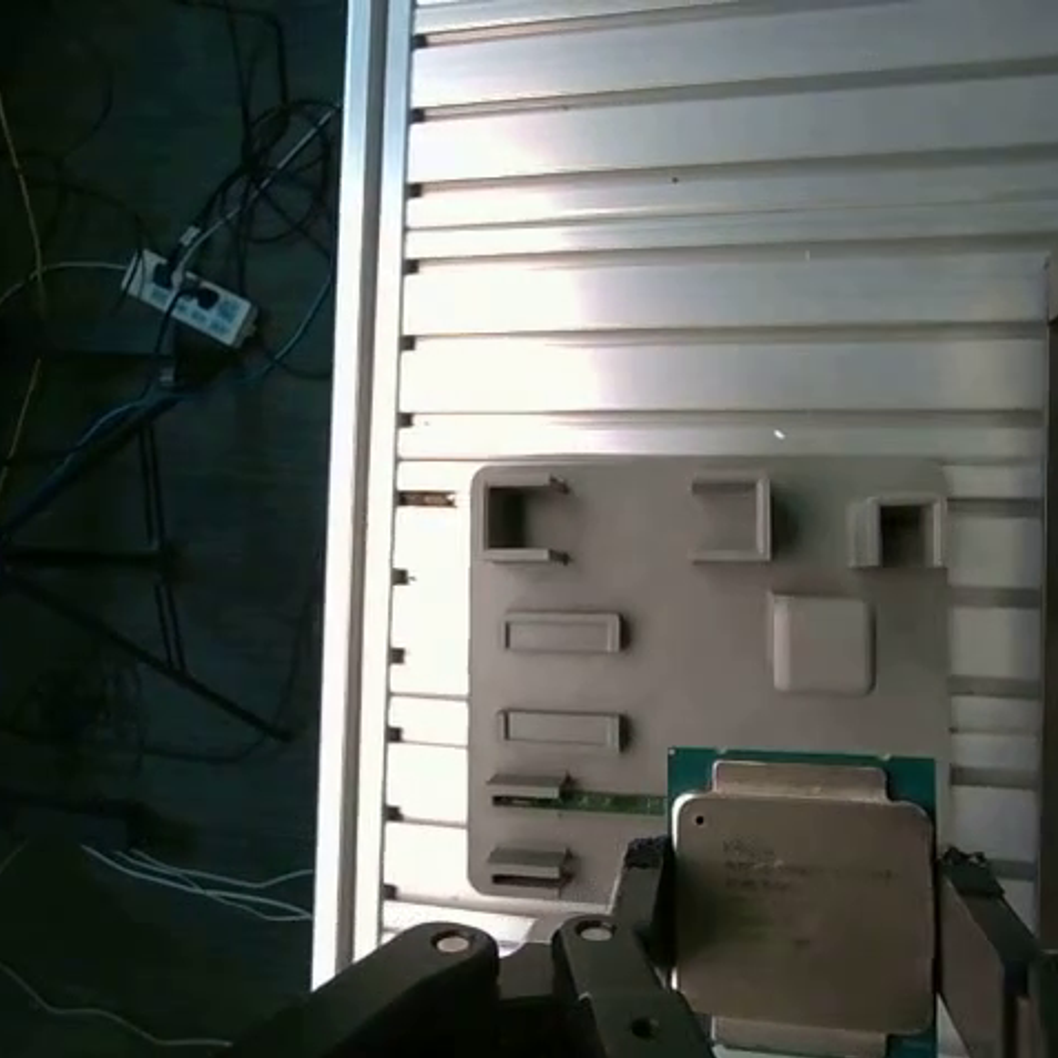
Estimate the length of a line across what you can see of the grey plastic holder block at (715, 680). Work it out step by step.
True size ~ 21.2 cm
Edges: (471, 680), (945, 680)
Size in pixels = 945 - 471 = 474 px
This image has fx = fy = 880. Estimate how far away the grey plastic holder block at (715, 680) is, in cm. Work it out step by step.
Distance from the camera = focal length * true size / size in pixels = 880 * 21.2 / 474 = 39.4 cm
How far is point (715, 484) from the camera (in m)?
0.379
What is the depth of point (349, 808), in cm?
43.0
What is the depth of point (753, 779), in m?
0.171
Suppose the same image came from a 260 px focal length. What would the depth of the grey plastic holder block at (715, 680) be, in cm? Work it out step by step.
Distance from the camera = focal length * true size / size in pixels = 260 * 21.2 / 474 = 11.6 cm
